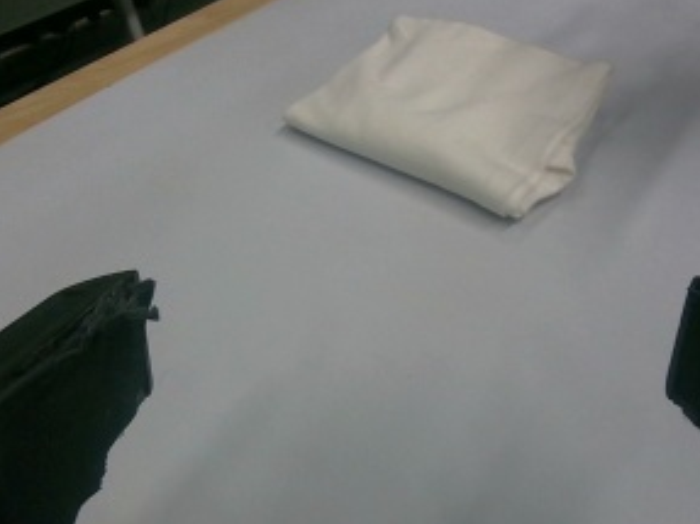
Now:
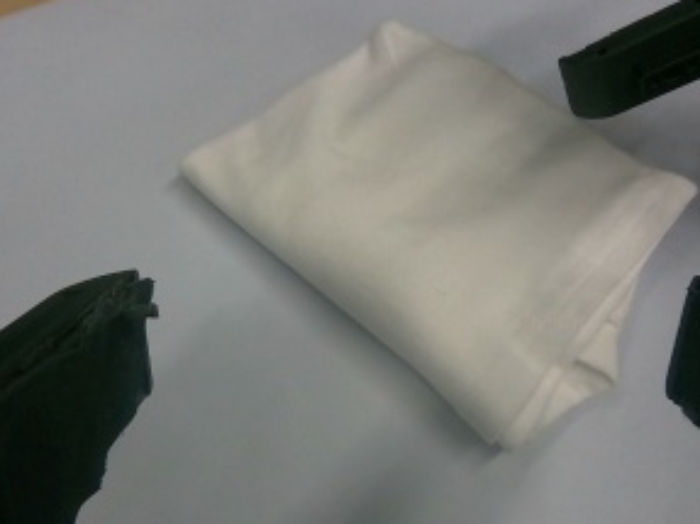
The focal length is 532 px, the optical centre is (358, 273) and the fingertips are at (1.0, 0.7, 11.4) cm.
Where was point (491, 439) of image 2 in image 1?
[501, 208]
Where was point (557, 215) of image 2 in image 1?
[526, 95]
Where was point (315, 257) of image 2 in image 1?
[379, 141]
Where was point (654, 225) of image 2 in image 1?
[588, 90]
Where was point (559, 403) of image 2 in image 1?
[542, 191]
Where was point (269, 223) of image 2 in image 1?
[346, 131]
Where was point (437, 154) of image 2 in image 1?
[445, 77]
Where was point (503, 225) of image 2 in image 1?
[493, 105]
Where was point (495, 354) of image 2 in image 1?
[497, 167]
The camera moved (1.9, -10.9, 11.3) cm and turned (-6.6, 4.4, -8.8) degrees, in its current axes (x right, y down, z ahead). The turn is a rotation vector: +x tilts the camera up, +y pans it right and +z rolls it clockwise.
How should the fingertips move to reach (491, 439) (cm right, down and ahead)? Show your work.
Match in image 1: (501, 208)
Lens distortion: small
Without the rotation = (501, 208) rotated by (6.6, -4.4, 8.8) degrees = (473, 166)
Parallax in y = 166 - 439 = -273 px
Pixels from centre = 166 - 273 = -107 px
Depth = (focal length * move down - pixels from centre * move ahead) / parallax = (532 * (-10.9) - (-107) * 11.3) / (-273) = (-5798.8 - (-1209.1)) / (-273) = -4589.7 / (-273) = 16.8 cm
Right of the camera = (x - centre x) * depth / focal length = (491 - 358) * 16.8 / 532 = 4.2 cm
Down from the camera = (y - centre y) * depth / focal length = (439 - 273) * 16.8 / 532 = 5.2 cm
From the fingertips = (right, down, depth) - fingertips = (4.2, 5.2, 16.8) - (1.0, 0.7, 11.4) = (3.2, 4.5, 5.4) cm
Between the fingers? no
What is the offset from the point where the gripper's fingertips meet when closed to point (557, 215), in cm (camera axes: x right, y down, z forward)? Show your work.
Match in image 1: (526, 95)
Lens distortion: small
Without the rotation = (526, 95) rotated by (6.6, -4.4, 8.8) degrees = (519, 55)
Parallax in y = 55 - 215 = -160 px
Pixels from centre = 55 - 273 = -218 px
Depth = (focal length * move down - pixels from centre * move ahead) / parallax = (532 * (-10.9) - (-218) * 11.3) / (-160) = (-5798.8 - (-2463.4)) / (-160) = -3335.4 / (-160) = 20.8 cm
Right of the camera = (x - centre x) * depth / focal length = (557 - 358) * 20.8 / 532 = 7.8 cm
Down from the camera = (y - centre y) * depth / focal length = (215 - 273) * 20.8 / 532 = -2.3 cm
From the fingertips = (right, down, depth) - fingertips = (7.8, -2.3, 20.8) - (1.0, 0.7, 11.4) = (6.8, -3.0, 9.4) cm
Between the fingers? no
